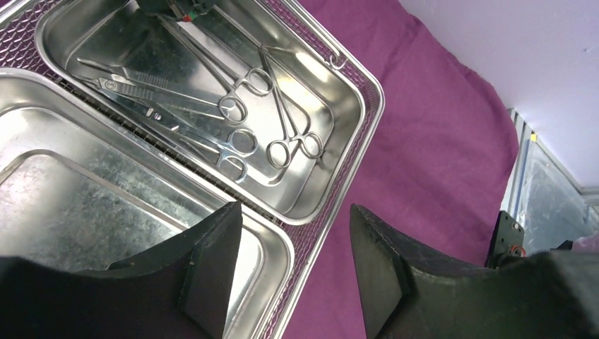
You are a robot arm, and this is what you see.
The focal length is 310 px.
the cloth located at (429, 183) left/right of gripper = right
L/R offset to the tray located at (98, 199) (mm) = 148 left
